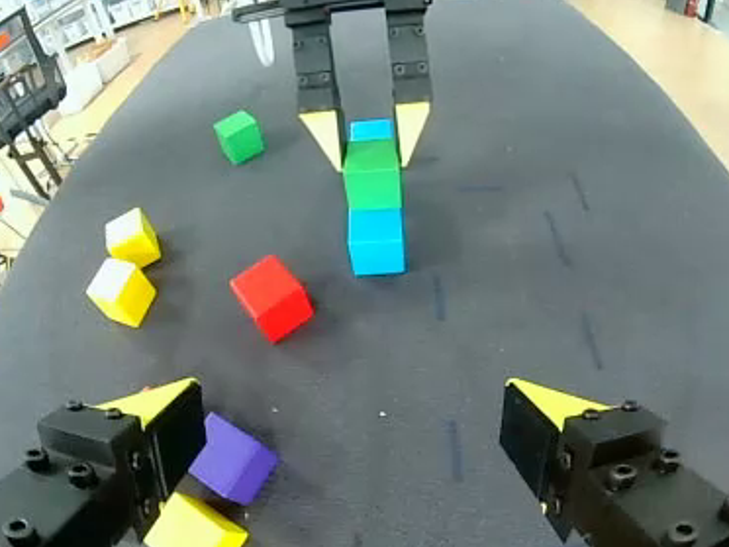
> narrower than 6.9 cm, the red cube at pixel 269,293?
yes
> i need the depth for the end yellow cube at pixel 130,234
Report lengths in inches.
~9.9 in
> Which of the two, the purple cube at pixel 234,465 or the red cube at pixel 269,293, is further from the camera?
the red cube
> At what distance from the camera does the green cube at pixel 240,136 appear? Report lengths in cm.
~32.3 cm
